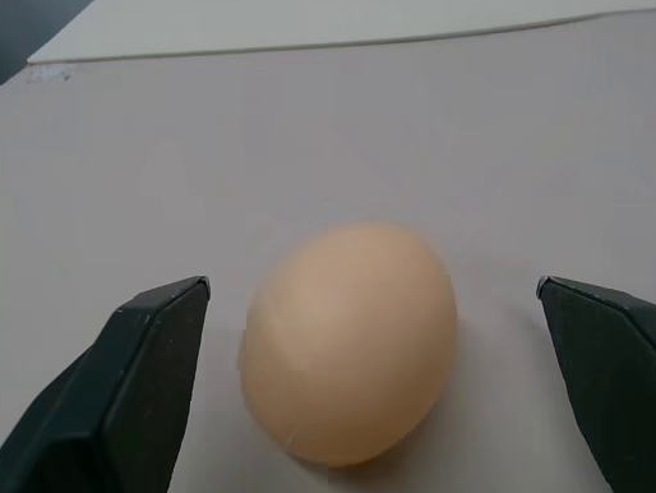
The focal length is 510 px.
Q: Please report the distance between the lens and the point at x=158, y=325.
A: 7.5 cm
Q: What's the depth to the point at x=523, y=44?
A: 20.9 cm
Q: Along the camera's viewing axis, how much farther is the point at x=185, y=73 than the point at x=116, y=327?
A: 17.0 cm
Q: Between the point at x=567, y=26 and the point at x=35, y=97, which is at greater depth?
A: The point at x=35, y=97
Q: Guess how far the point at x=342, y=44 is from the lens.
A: 23.6 cm
